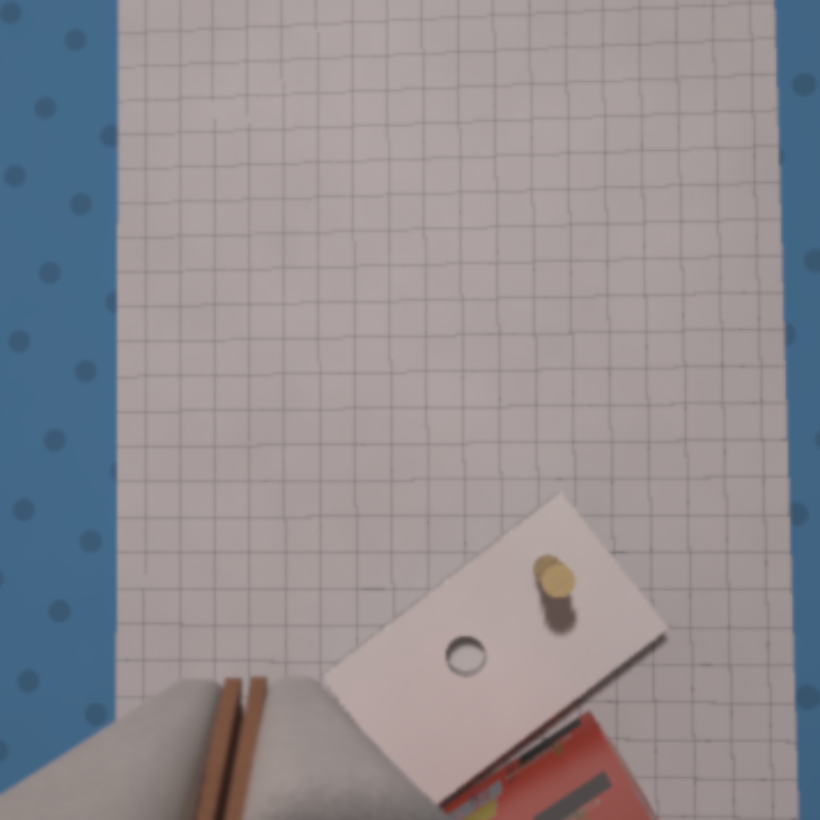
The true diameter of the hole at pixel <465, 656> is 0.6 inches.
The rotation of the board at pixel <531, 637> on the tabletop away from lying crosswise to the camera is 38°.
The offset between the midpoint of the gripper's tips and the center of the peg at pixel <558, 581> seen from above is 2.1 inches.
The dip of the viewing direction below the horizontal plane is 86°.
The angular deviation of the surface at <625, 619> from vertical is 90°.
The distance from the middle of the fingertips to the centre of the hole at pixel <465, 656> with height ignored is 2.1 inches.
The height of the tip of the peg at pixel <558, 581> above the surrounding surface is 1.8 inches.
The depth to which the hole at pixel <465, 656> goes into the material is 0.6 inches.
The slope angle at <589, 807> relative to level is 90°.
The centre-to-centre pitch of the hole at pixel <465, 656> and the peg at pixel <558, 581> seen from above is 1.8 inches.
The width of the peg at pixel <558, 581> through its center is 0.4 inches.
